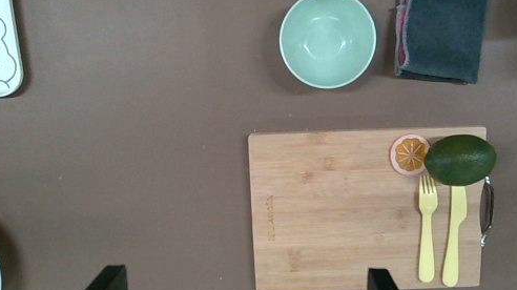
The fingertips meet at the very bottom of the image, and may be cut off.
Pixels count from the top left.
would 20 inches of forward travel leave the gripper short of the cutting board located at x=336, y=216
no
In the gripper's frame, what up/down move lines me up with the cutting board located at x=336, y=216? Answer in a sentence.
Go 4.4 inches down.
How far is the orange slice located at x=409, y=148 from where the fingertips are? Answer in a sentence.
I'd put it at 17.3 inches.
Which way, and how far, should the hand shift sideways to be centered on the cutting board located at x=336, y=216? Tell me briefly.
Best guess: 3.9 inches right.
